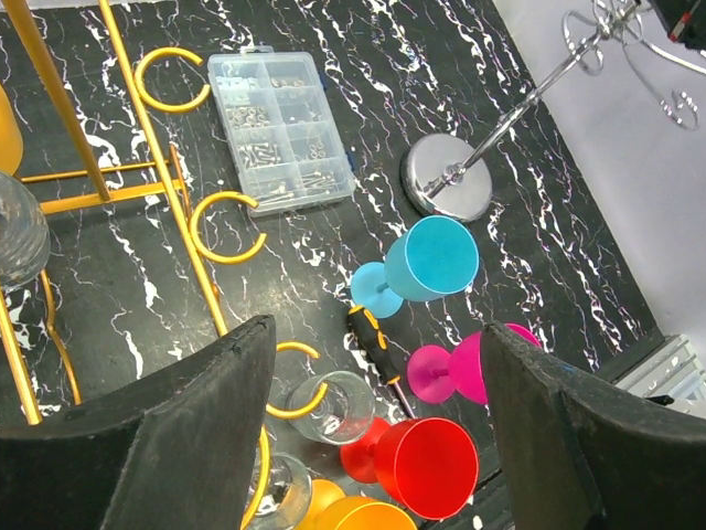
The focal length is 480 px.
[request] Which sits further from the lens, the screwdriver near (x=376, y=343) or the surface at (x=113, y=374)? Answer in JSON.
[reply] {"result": "screwdriver near (x=376, y=343)"}
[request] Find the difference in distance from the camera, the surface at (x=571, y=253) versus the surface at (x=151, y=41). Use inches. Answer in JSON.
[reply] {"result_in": 6.2}
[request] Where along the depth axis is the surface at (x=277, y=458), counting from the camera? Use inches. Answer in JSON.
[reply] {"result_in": 17.7}
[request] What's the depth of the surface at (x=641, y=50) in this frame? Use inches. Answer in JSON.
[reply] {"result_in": 27.4}
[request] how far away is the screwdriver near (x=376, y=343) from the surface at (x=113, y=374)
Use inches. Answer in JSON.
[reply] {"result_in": 11.2}
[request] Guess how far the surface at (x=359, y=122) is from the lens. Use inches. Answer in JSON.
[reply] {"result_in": 26.9}
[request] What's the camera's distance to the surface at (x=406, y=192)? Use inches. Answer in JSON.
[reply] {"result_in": 26.7}
